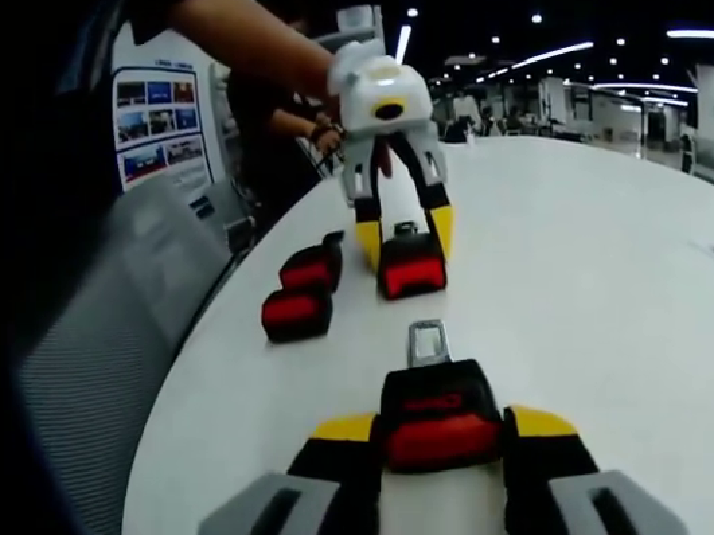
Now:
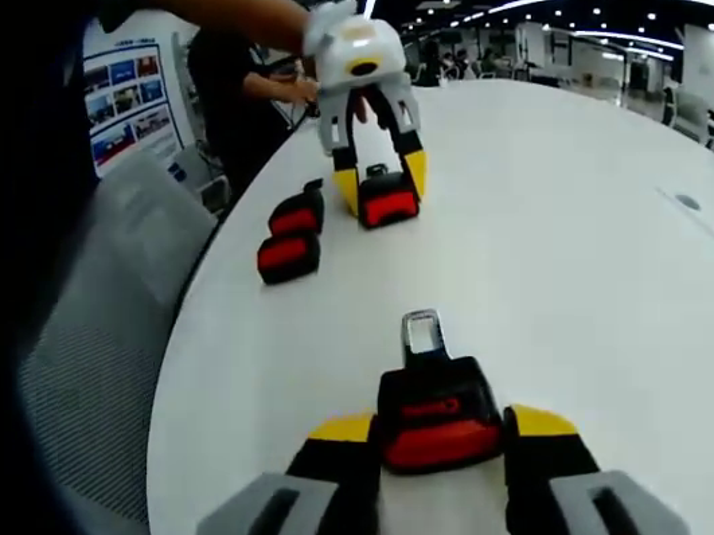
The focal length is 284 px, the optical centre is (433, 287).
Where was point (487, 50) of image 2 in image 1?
[512, 107]
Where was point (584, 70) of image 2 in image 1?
[604, 124]
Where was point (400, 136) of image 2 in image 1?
[426, 189]
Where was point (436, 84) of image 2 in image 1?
[463, 140]
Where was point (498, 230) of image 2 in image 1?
[530, 298]
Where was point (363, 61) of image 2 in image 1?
[388, 102]
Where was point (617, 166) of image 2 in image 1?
[649, 221]
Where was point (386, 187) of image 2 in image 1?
[411, 248]
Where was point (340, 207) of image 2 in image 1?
[360, 264]
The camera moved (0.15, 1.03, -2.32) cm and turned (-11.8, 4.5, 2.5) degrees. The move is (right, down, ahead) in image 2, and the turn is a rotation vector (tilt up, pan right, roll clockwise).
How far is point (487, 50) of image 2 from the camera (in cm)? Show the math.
Match in image 1: (512, 107)
Lens distortion: too large to triangulate
Depth by eye ≈ 407.2 cm
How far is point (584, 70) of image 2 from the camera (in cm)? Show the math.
Match in image 1: (604, 124)
Lens distortion: too large to triangulate
Depth by eye ≈ 366.3 cm
